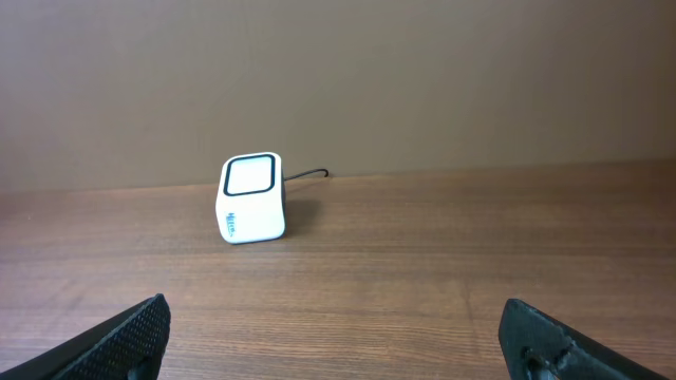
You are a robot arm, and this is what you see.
Give the lateral move that would center the gripper on the white scanner. (Unit: mm) 115 mm left
Approach-axis distance from fingertips to the white scanner, please. (Unit: mm) 335 mm
